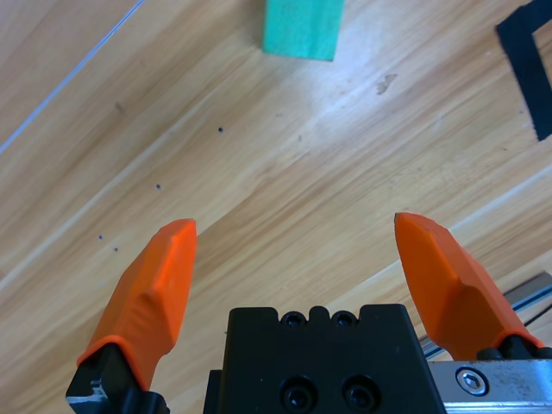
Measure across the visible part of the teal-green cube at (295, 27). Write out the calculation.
Actual size ≈ 4.1 cm
Endpoints: (263, 25), (339, 30)
Size in the image = √((339 − 263)² + (30 − 25)²) = 76 px
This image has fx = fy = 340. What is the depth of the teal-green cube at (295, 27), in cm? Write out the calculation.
Distance from the camera = focal length × actual size ÷ size in the image = 340 × 4.1 ÷ 76 = 18.3 cm
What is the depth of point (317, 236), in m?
0.297
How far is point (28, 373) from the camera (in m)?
0.349
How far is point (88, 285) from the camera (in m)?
0.303
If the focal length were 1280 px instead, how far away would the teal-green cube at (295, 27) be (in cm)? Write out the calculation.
Distance from the camera = focal length × actual size ÷ size in the image = 1280 × 4.1 ÷ 76 = 69.1 cm
